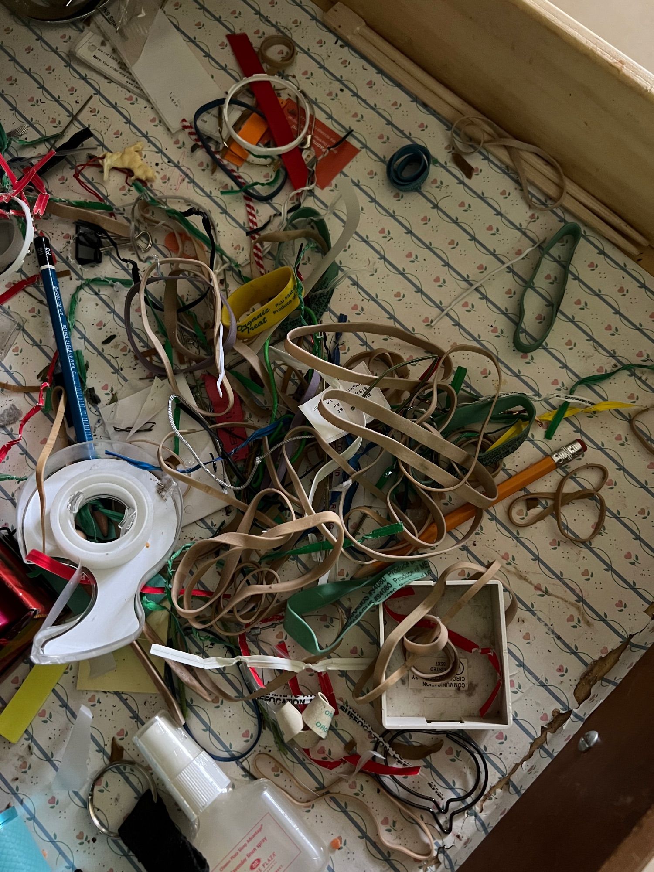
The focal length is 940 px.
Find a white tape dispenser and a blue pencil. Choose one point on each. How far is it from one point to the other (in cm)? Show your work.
White tape dispenser: at (100, 558), depth: about 40.7 cm
Blue pencil: at (63, 340), depth: about 43.4 cm
Difference in the image plane: about 10.0 cm
Depth difference = 43.4 - 40.7 = 2.7 cm
Total distance = sqrt(difference in the image plane^2 + depth difference^2) = sqrt(10.0^2 + 2.7^2) = 10.4 cm
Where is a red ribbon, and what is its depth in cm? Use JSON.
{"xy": [268, 108], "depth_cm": 46.2}
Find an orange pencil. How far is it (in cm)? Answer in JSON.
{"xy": [502, 494], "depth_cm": 43.1}
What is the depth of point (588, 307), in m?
0.449
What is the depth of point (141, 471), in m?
0.424
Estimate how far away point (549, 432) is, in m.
0.439
